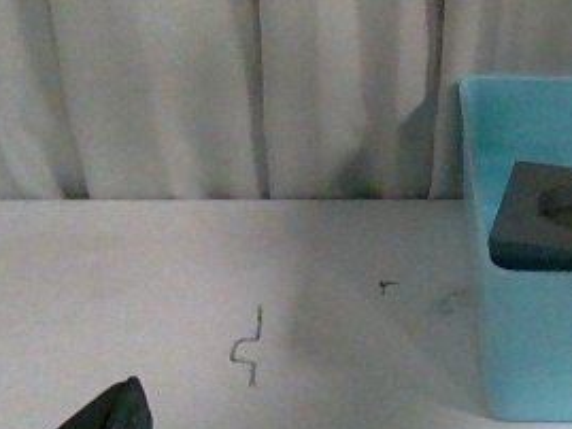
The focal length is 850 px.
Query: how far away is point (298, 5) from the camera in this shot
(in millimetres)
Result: 548mm.
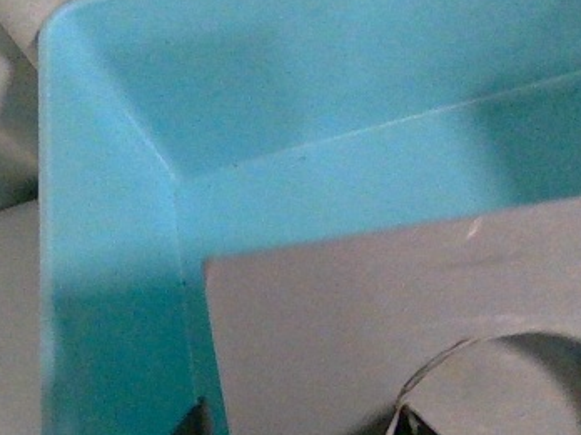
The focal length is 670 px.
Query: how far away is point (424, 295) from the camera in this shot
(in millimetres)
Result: 106mm.
